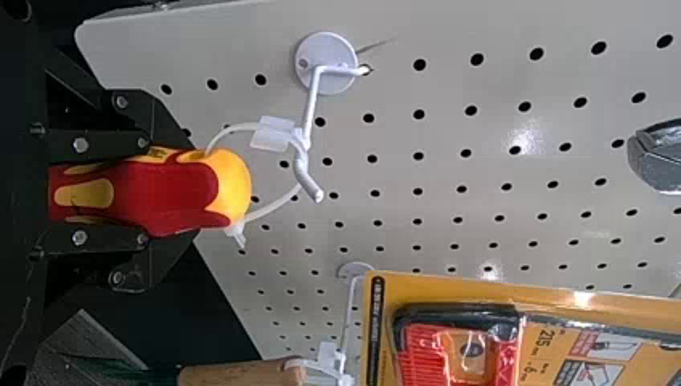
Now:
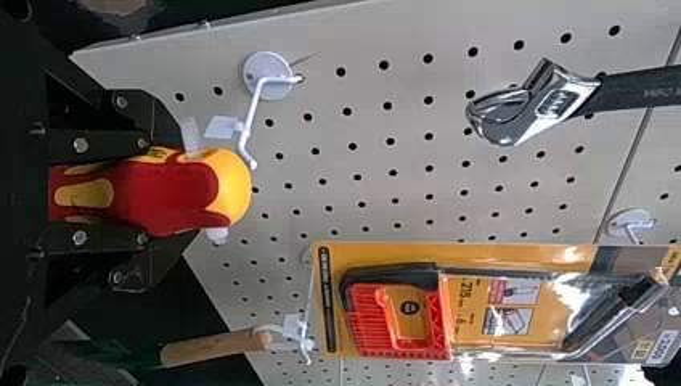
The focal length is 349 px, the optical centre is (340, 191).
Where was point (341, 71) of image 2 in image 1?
[420, 64]
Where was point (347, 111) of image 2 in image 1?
[419, 114]
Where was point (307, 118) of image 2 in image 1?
[368, 119]
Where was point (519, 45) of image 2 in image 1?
[665, 42]
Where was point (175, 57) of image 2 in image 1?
[211, 34]
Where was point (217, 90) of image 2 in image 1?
[259, 79]
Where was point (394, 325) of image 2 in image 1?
[450, 368]
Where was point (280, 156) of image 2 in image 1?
[328, 162]
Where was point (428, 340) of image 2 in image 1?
[487, 384]
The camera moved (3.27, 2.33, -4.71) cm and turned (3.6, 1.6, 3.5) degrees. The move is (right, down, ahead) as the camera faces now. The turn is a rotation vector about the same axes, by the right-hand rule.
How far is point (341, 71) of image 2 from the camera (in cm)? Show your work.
In image 1: (420, 64)
Lens distortion: small
Without the rotation = (420, 64) rotated by (-3.6, -1.6, -3.5) degrees = (401, 85)
Shift in x = 401 − 341 = 60 px
Pixels from centre = 401 − 340 = 61 px
Depth = (focal length × move right − pixels from centre × move ahead) ÷ shift = (349 × 3.27 − 61 × (-4.71)) ÷ 60 = (1141.23 − (-287.31)) ÷ 60 = 1428.54 ÷ 60 = 23.8 cm
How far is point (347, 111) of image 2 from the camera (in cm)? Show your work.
In image 1: (419, 114)
Lens distortion: small
Without the rotation = (419, 114) rotated by (-3.6, -1.6, -3.5) degrees = (404, 133)
Shift in x = 404 − 347 = 57 px
Pixels from centre = 404 − 340 = 64 px
Depth = (focal length × move right − pixels from centre × move ahead) ÷ shift = (349 × 3.27 − 64 × (-4.71)) ÷ 57 = (1141.23 − (-301.44)) ÷ 57 = 1442.67 ÷ 57 = 25.3 cm
